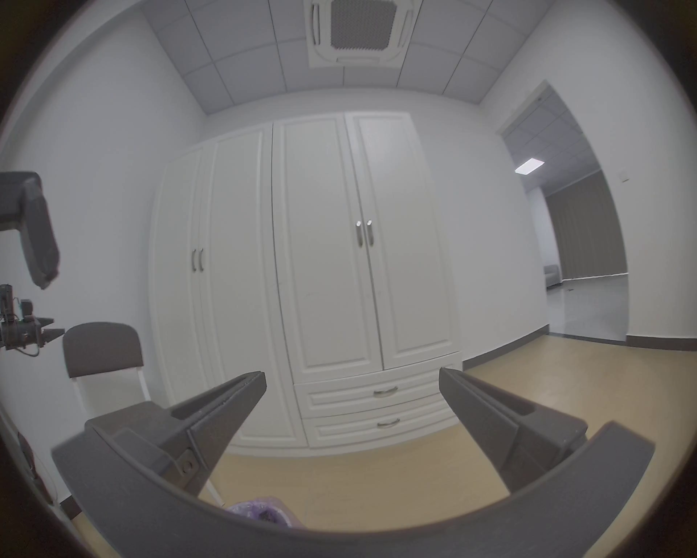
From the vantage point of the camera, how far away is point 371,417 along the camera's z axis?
734mm

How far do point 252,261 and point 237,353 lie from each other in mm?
416

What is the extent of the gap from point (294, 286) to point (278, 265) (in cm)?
11.4

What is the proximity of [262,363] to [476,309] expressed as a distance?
1.407 m

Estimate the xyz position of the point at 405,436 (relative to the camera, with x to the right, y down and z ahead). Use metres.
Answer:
(0.277, 0.764, 0.734)

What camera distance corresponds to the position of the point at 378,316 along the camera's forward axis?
784 millimetres

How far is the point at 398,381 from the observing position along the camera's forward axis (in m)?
0.755

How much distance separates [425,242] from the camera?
82.0cm

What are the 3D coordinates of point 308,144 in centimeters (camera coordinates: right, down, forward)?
(-20.7, -69.5, 82.9)

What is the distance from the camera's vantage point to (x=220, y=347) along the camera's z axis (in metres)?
0.730

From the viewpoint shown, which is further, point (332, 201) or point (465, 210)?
point (465, 210)

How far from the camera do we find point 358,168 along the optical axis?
0.832m

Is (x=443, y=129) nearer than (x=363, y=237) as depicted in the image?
No

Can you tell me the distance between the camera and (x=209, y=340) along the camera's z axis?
28.69 inches

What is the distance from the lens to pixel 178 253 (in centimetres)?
74.8

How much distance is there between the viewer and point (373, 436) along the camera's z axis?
72.6 centimetres

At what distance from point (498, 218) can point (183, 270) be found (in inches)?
84.86

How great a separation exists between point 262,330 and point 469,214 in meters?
1.545

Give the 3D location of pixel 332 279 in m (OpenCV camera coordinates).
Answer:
(-0.068, -0.002, 0.786)

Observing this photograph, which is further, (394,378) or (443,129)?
(443,129)

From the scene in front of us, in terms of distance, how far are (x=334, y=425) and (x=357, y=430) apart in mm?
108
